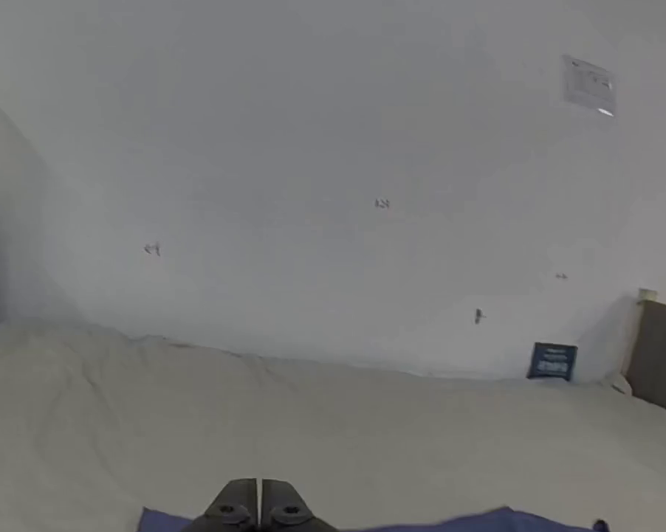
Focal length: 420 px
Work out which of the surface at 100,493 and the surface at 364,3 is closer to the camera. The surface at 100,493
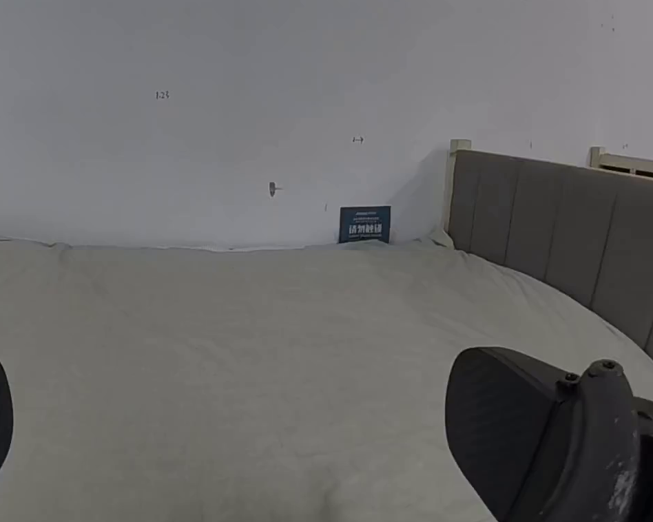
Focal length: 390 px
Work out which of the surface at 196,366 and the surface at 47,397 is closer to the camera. The surface at 47,397
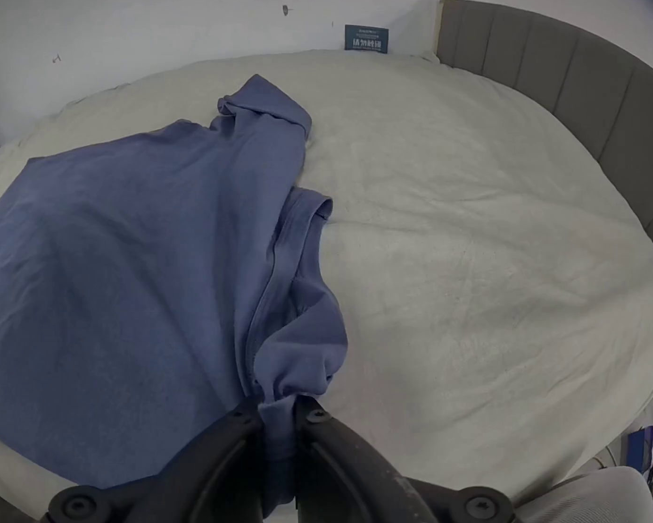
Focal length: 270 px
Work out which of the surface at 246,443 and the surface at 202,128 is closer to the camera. The surface at 246,443
